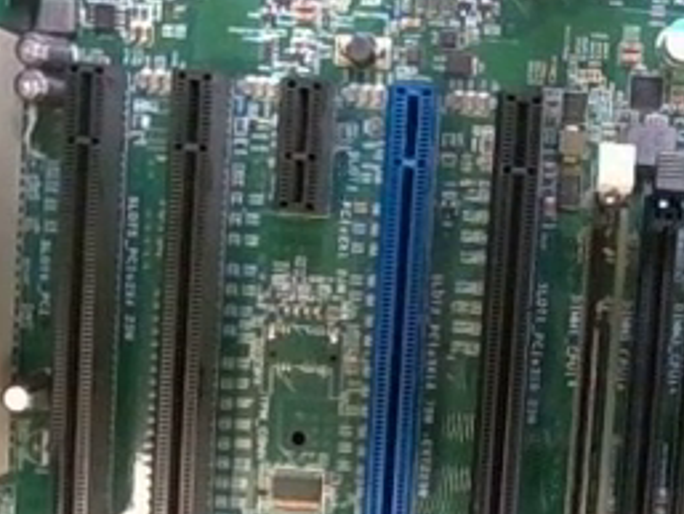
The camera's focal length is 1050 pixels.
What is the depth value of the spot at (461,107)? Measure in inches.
8.0 inches
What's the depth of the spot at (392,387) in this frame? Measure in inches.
7.9 inches
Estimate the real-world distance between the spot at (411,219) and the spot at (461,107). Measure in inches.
1.0 inches
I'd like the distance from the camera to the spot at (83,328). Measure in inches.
8.1 inches
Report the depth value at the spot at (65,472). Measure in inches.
8.1 inches
